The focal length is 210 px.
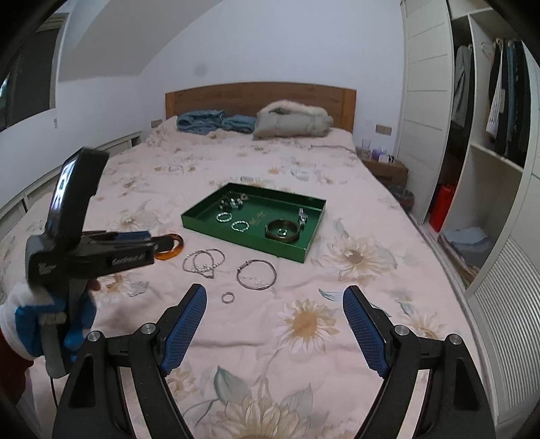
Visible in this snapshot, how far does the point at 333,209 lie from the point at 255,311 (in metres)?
0.37

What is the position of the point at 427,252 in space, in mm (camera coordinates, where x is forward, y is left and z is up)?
(412, -375, -55)

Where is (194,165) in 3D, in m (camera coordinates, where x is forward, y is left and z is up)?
(0.873, 0.369, 0.296)

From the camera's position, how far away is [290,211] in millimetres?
542

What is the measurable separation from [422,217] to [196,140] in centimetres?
178.9

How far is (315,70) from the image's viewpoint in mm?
1412

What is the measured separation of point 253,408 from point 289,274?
23.0 cm

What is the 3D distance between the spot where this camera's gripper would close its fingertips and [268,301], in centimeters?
19.6

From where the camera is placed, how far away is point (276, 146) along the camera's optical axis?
1208 mm

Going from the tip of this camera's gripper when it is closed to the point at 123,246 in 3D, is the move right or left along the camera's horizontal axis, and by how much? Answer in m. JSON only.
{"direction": "left", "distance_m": 0.128}

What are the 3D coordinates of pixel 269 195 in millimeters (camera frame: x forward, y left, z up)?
(590, 15, 100)

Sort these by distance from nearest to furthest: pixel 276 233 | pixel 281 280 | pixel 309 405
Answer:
1. pixel 309 405
2. pixel 281 280
3. pixel 276 233

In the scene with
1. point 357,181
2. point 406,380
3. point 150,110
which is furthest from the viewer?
point 150,110

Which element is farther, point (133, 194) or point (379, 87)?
point (379, 87)

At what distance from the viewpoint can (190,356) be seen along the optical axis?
0.22m

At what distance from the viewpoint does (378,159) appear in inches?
59.21

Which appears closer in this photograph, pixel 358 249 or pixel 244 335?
pixel 244 335

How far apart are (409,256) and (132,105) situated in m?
2.68

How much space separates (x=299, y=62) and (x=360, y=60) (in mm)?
559

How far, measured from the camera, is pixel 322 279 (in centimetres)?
34.6

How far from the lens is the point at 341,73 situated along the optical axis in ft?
4.56

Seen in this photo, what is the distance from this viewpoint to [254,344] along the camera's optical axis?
0.25 meters

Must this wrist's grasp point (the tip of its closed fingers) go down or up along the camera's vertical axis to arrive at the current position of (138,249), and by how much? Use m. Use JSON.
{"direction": "up", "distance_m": 0.020}

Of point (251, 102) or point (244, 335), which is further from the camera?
point (251, 102)

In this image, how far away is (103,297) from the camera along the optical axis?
10.59 inches

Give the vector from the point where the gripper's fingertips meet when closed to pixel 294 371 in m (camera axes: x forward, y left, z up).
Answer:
(0.085, -0.023, -0.138)

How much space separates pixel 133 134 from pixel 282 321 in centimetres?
253.9
